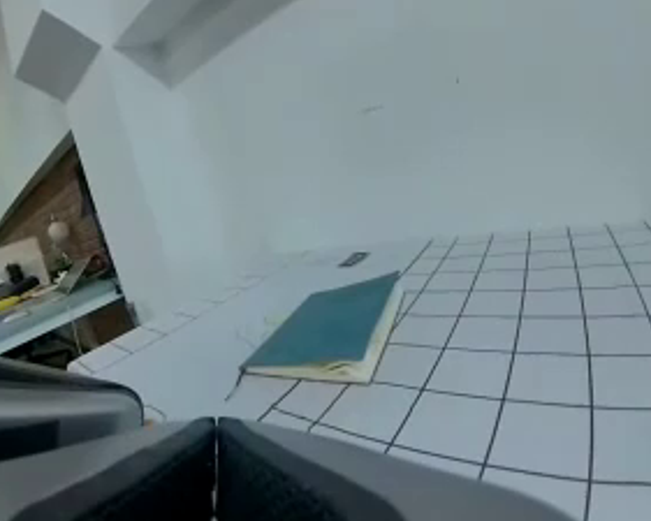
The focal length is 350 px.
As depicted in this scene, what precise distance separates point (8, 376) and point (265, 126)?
2.773 ft

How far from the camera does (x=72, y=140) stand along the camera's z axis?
1.294m

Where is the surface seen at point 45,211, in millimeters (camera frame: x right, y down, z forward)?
(-1969, -350, 1945)

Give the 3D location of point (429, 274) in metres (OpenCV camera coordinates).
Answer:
(0.164, 0.022, 0.569)

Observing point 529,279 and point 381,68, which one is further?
point 381,68

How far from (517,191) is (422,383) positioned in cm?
46.7

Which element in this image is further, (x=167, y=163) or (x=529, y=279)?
(x=167, y=163)

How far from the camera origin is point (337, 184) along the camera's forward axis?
80.3cm

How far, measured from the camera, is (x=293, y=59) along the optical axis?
73.6 cm

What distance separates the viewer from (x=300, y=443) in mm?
89

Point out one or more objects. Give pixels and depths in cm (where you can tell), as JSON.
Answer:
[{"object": "teal rectangular notebook", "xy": [330, 325], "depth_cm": 42.0}, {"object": "white black-grid cloth", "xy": [580, 355]}]

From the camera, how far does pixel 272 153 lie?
859 mm

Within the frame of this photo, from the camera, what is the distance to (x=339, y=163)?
0.783 metres

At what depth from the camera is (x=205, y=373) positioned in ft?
1.297

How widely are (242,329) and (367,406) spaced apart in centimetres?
26.3

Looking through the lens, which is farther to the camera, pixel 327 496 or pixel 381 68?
pixel 381 68

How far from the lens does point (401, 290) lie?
1.693 feet

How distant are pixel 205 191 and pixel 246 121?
0.281m
